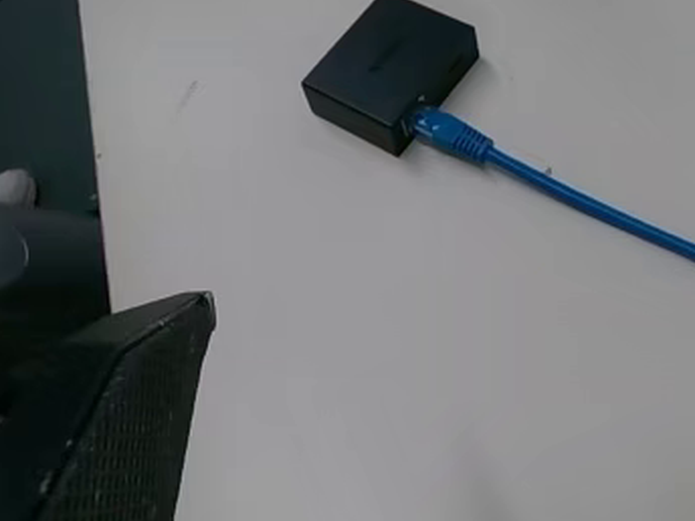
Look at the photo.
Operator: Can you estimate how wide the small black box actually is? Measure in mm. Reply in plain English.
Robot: Probably around 55 mm.
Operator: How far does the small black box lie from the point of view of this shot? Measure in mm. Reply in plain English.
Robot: The small black box sits about 286 mm away.
